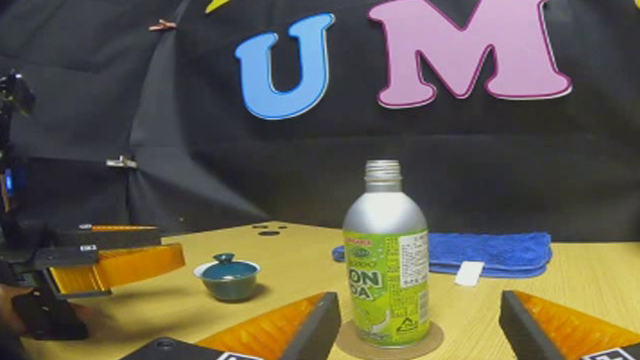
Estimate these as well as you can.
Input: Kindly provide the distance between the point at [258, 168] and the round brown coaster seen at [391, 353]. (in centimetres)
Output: 67.4 cm.
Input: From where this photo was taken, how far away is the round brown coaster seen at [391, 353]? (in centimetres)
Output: 20.7 cm.
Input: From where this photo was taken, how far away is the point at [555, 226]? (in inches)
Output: 16.9 in.
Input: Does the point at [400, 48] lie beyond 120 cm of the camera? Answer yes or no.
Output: No.
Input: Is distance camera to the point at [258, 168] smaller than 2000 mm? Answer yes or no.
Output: Yes.
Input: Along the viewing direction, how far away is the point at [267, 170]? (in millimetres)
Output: 799 mm.
